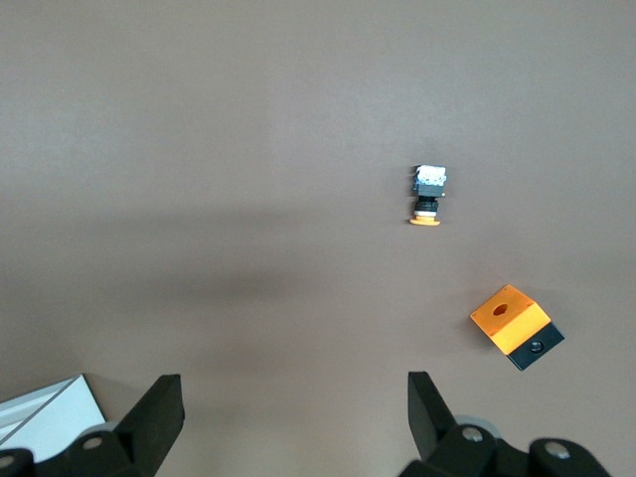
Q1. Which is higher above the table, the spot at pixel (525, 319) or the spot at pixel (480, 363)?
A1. spot at pixel (525, 319)

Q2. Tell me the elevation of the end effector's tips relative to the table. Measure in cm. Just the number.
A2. 37.7

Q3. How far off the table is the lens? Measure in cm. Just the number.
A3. 52.5

